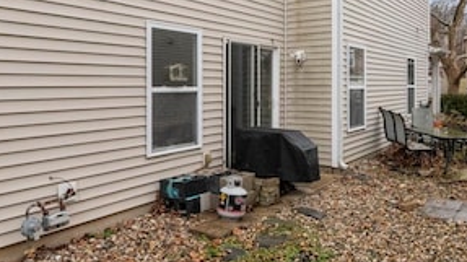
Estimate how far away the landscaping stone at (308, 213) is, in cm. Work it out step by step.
Edges: (295, 208), (324, 218)
Physical span ~ 37.2 cm
Span in the image = sqrt((324 - 295)**2 + (218 - 208)**2) = 31 px
Focal length ~ 460 px
Distance = focal length * physical span / span in the image = 460 * 37.2 / 31 = 552.0 cm
